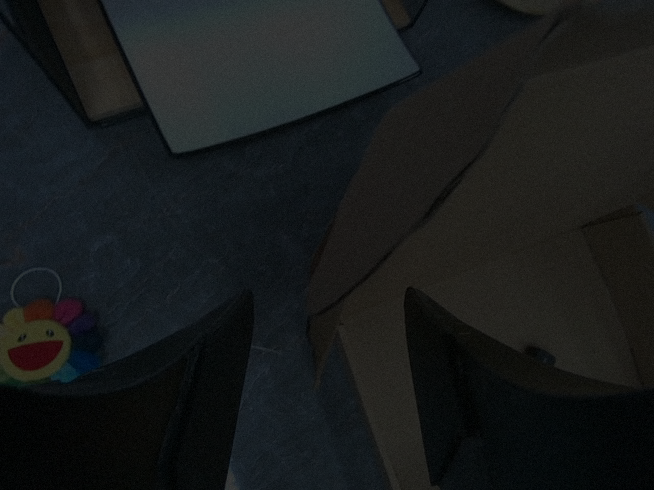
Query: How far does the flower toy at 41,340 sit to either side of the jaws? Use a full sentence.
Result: The lateral offset of the flower toy at 41,340 from the gripper fingertips is 18.9 cm to the left.
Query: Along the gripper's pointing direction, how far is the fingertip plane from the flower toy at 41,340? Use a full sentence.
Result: Only counting the approach direction, the flower toy at 41,340 is forward of the fingertip plane by 3.8 cm.
